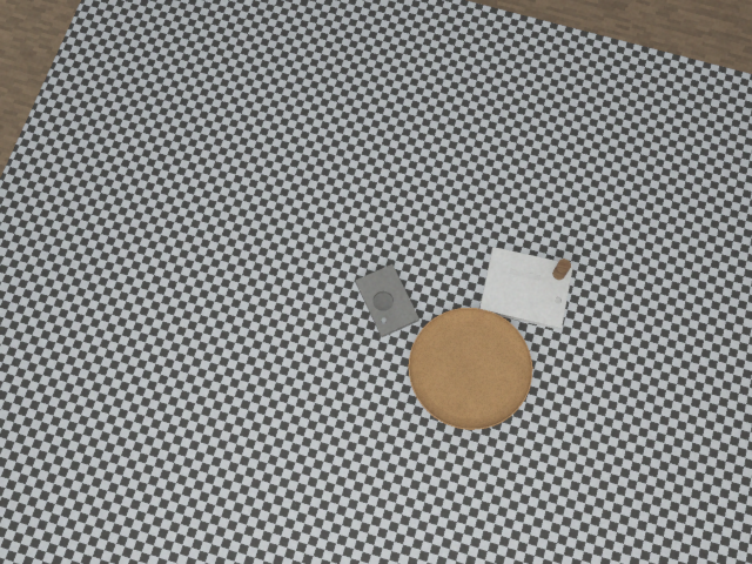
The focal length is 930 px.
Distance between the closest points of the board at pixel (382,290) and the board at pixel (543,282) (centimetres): 7.6 centimeters
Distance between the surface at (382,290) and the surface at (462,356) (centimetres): 12.8 centimeters
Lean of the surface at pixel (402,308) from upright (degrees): 90 deg
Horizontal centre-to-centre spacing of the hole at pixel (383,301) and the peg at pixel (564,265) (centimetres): 22.3 centimeters
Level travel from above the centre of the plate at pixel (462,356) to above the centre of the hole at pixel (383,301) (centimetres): 13.5 centimeters
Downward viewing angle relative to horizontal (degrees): 73 deg
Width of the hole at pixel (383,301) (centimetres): 2.6 centimeters
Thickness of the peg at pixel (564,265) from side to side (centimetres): 1.6 centimeters
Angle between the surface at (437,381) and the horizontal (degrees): 0 deg
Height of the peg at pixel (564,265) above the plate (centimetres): 3.6 centimeters
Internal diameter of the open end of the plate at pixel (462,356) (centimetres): 14.7 centimeters
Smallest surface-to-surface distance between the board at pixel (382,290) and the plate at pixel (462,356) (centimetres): 1.2 centimeters
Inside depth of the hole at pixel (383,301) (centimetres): 0.8 centimeters
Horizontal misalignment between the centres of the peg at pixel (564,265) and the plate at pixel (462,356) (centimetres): 16.6 centimeters
